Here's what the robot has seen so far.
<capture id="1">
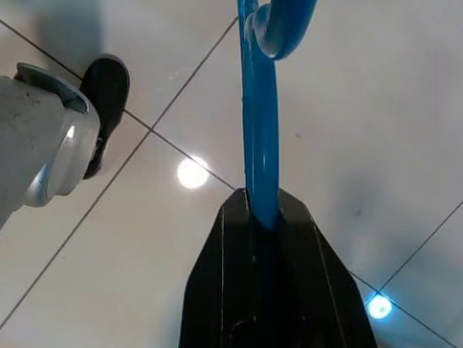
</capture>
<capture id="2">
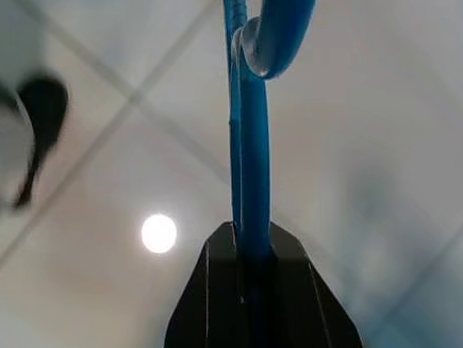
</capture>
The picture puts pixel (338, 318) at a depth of seven centimetres.
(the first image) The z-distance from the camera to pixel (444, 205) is seventy-seven centimetres.
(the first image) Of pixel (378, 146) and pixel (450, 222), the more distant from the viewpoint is pixel (450, 222).
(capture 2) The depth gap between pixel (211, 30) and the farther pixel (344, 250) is eleven centimetres.
